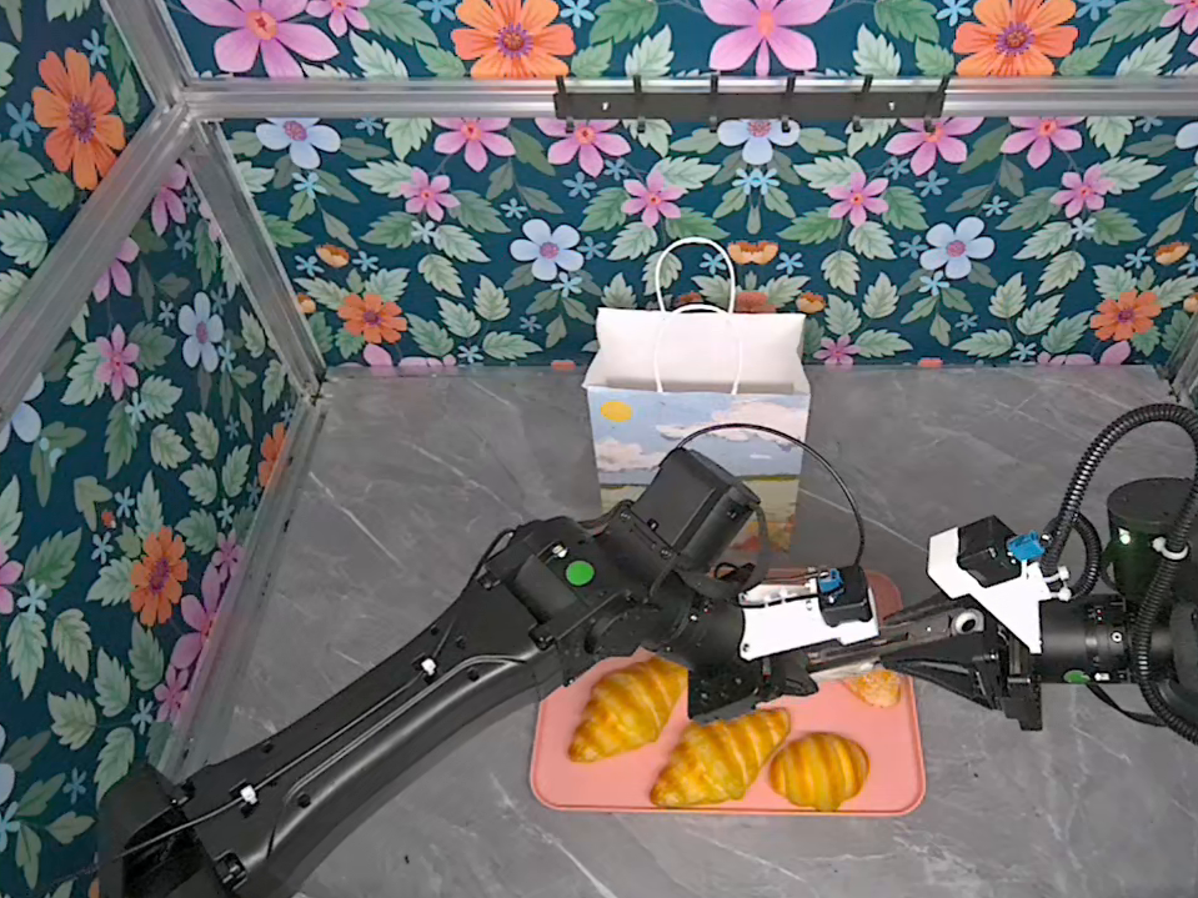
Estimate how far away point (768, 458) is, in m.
0.918
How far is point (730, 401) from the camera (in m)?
0.852
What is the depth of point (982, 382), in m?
1.235
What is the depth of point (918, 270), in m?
1.150
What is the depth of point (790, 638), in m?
0.607
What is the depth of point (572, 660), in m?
0.514
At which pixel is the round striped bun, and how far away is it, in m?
(821, 769), 0.845 m
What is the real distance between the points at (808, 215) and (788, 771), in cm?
62.6
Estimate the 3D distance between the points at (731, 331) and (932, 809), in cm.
50.2
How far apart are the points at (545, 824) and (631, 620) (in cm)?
45.0
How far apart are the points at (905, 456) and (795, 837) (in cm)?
48.8
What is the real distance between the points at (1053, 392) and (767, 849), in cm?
70.2
